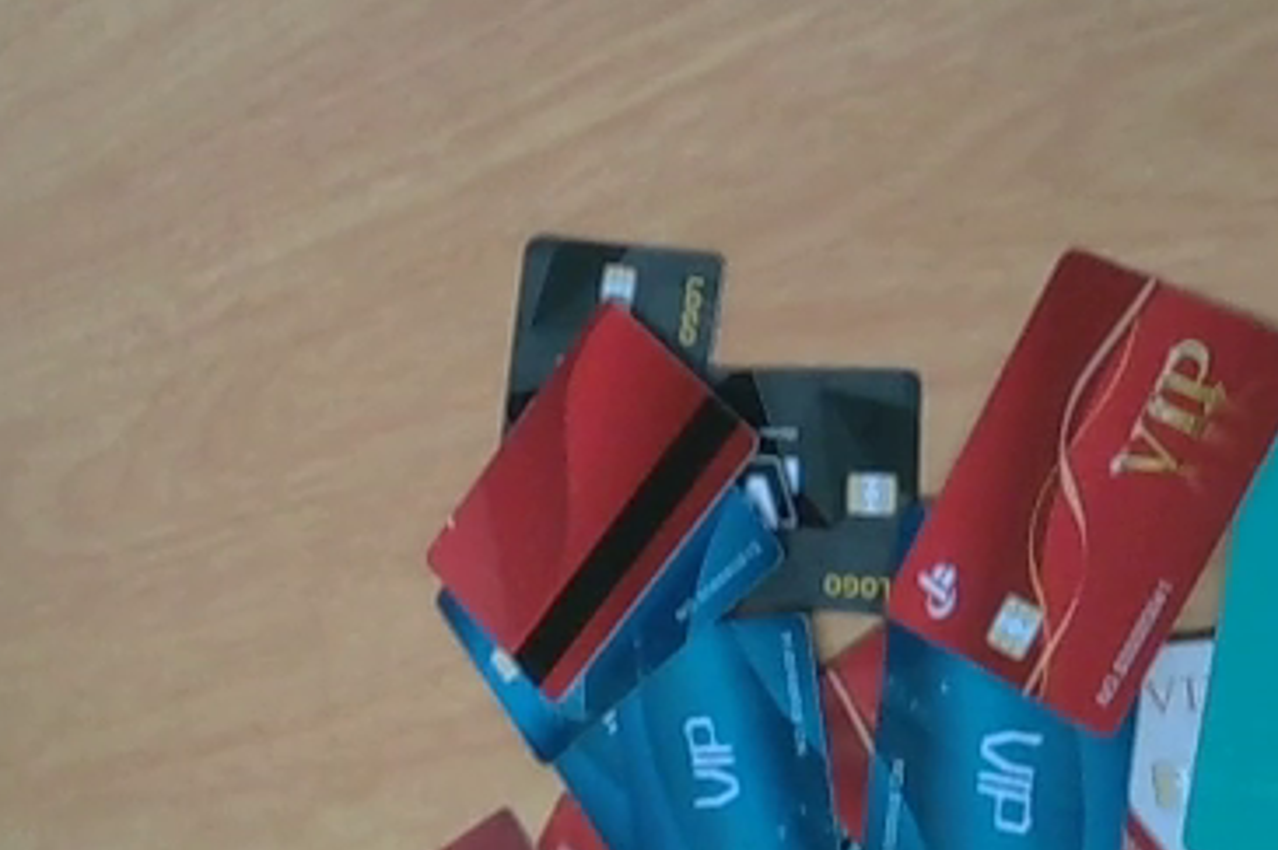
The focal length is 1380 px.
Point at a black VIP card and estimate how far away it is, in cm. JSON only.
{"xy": [842, 431], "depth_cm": 30.4}
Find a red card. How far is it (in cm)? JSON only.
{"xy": [1143, 397], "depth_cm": 27.3}
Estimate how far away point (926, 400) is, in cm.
29.5
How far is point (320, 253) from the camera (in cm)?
37.4
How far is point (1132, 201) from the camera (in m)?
0.275
